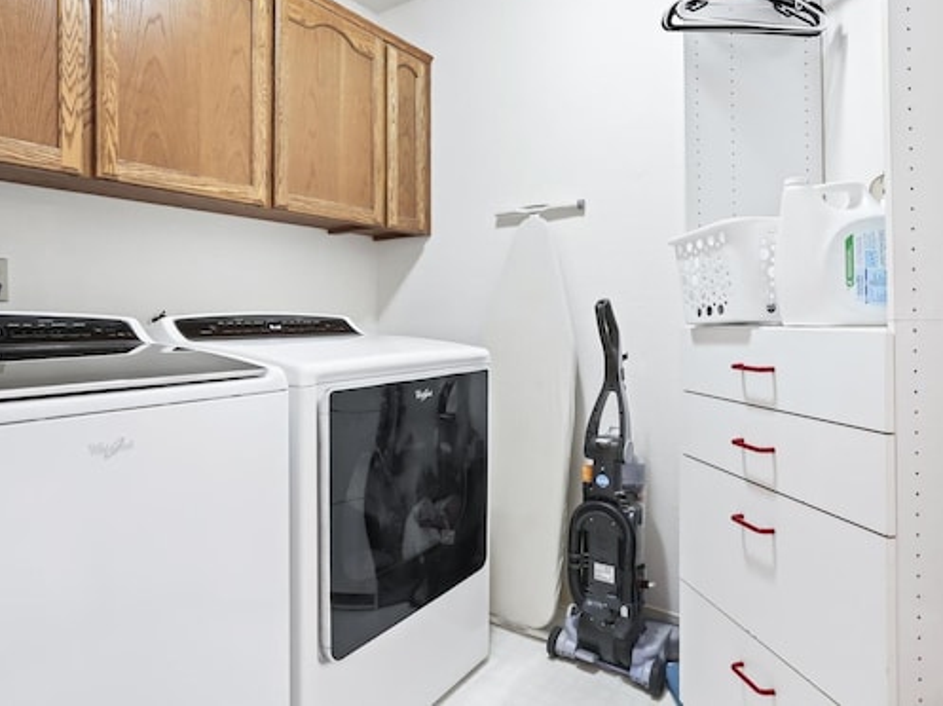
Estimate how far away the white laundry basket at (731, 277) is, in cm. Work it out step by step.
Opposite edges: (726, 219), (726, 324)
Real size ≈ 24.1 cm
Size in pixels = 324 - 219 = 105 px
Focal length ≈ 560 px
Distance = focal length × real size / size in pixels = 560 × 24.1 / 105 = 128.5 cm
